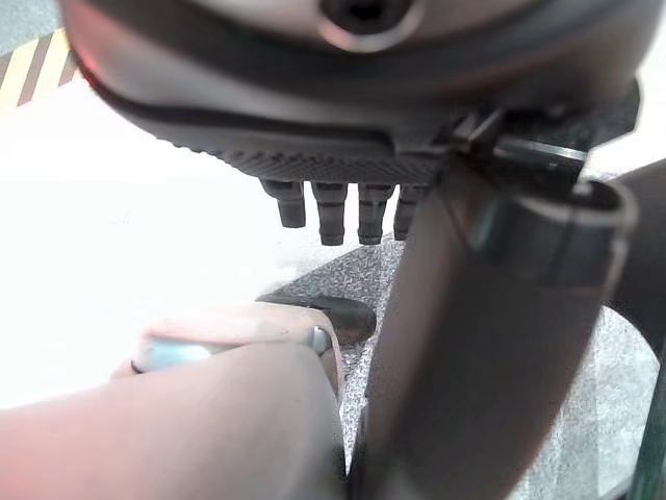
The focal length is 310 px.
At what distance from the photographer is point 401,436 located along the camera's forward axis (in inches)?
2.48

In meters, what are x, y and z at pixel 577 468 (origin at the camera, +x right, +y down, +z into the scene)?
(0.415, 0.372, 0.568)

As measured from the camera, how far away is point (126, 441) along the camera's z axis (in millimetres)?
83

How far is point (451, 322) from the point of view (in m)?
0.052

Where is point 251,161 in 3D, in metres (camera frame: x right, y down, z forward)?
(-0.022, -0.023, 0.071)

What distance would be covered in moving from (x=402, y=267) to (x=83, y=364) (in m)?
0.561

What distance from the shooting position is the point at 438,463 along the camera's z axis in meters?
0.060

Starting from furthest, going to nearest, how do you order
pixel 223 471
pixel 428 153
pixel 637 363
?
pixel 637 363 → pixel 223 471 → pixel 428 153

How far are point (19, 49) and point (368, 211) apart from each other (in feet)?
2.156

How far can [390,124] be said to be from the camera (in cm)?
5.0

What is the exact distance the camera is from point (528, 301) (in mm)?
45

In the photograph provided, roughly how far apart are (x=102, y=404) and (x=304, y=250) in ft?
1.389

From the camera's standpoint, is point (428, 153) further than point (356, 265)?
No

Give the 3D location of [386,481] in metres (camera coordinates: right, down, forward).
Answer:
(0.008, 0.047, 0.067)

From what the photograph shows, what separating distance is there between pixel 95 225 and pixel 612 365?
0.927 meters

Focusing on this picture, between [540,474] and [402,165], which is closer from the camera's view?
[402,165]

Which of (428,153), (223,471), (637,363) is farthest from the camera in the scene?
(637,363)

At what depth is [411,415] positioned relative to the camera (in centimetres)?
6.1

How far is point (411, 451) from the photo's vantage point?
0.062 meters

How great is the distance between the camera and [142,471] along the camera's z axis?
72 millimetres

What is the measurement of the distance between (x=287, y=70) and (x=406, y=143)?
0.022 metres

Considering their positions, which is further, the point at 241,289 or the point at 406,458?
the point at 241,289

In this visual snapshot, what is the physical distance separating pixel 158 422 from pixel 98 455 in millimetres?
16
